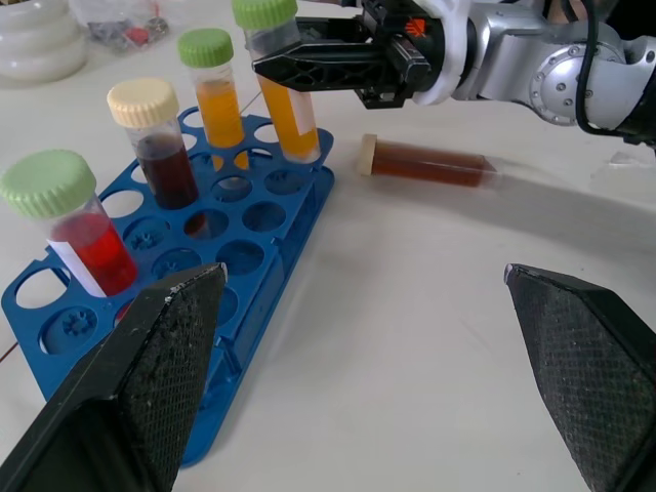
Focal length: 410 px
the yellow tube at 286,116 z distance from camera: 0.26 meters
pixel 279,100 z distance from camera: 0.26 meters
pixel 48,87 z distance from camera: 0.45 meters
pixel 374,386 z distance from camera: 0.23 meters
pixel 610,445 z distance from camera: 0.06 meters
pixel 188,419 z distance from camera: 0.08 meters
